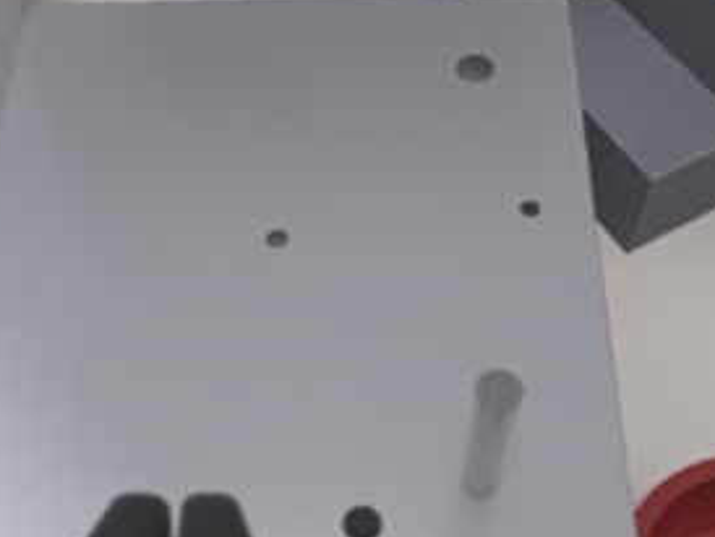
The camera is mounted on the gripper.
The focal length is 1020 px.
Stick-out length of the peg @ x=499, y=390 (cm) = 3.6 cm
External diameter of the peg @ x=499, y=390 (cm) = 0.7 cm
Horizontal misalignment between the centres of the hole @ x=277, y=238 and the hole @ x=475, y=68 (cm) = 6.4 cm
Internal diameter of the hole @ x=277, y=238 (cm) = 0.5 cm
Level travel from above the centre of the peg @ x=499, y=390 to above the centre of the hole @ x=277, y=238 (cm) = 6.6 cm
